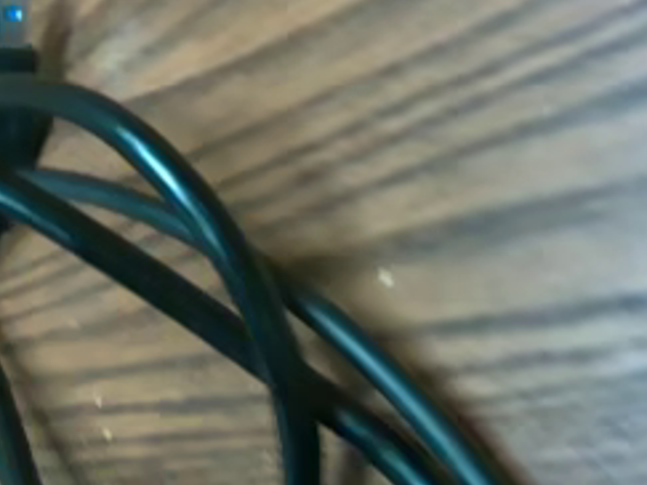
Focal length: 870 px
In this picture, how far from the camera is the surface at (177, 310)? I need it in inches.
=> The surface at (177, 310) sits about 4.2 inches away.
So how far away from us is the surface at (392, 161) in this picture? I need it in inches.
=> 4.3 inches.
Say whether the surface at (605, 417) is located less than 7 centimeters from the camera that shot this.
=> No
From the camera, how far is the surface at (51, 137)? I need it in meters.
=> I'd estimate 0.142 meters.
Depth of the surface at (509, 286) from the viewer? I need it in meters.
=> The camera is 0.100 meters from the surface at (509, 286).
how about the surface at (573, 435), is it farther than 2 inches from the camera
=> Yes
